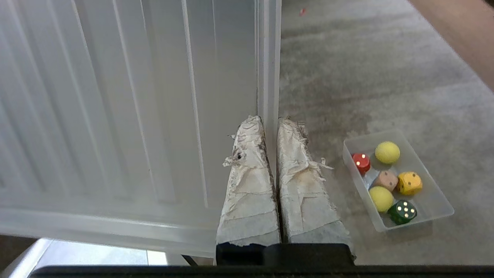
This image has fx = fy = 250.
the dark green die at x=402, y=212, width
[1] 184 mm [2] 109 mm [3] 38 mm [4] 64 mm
4
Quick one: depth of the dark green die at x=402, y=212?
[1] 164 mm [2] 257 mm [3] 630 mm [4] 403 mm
3
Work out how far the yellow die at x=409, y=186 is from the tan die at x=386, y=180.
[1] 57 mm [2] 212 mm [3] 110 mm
1
